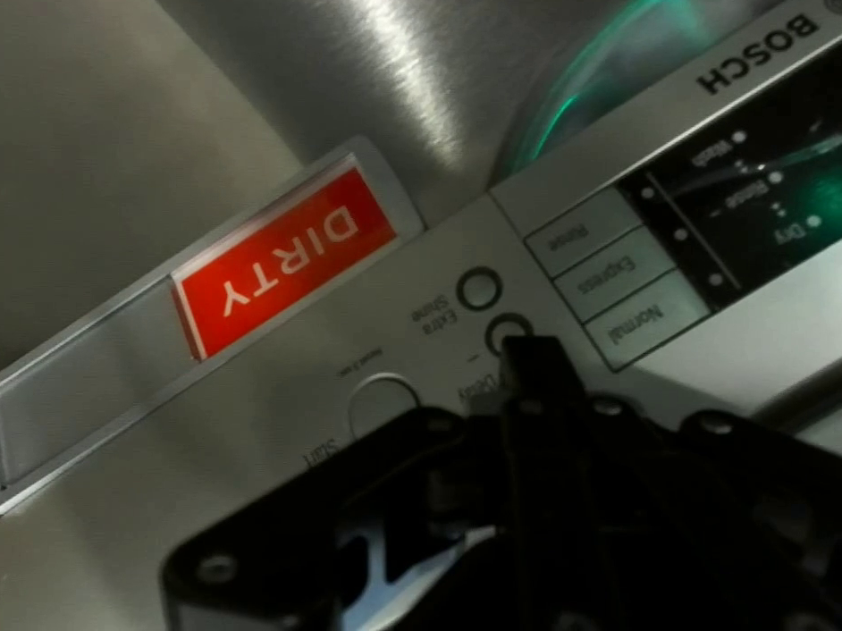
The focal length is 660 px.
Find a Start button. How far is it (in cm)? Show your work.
Position in the image: (379, 403)
Endpoints: (348, 417), (408, 384)
Apparent span = sqrt((408 - 348)^2 + (417 - 384)^2) = 68 px
True span: about 2.0 cm
Distance from the camera = focal length * true span / apparent span = 660 * 2.0 / 68 = 19.4 cm
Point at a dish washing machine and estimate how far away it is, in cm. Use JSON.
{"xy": [463, 237], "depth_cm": 19.2}
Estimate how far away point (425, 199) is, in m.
0.219
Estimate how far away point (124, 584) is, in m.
0.194
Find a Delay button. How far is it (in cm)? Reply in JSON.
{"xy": [503, 325], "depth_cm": 18.1}
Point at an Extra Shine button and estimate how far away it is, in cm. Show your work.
Position in the image: (479, 288)
Endpoints: (456, 289), (501, 289)
Apparent span = 501 - 456 = 45 px
True span: about 1.3 cm
Distance from the camera = focal length * true span / apparent span = 660 * 1.3 / 45 = 19.1 cm
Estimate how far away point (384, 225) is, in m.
0.213
